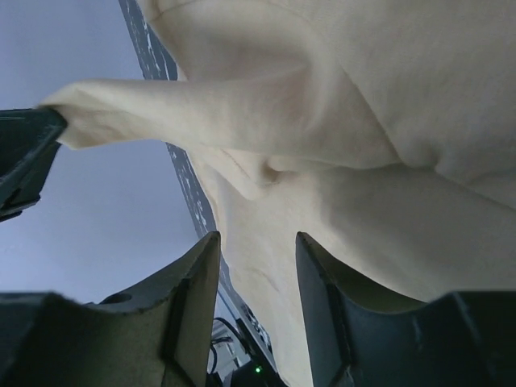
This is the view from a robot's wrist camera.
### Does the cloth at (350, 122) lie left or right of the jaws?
Right.

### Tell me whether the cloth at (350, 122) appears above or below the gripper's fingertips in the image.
Above.

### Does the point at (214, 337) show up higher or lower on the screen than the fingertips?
Lower.

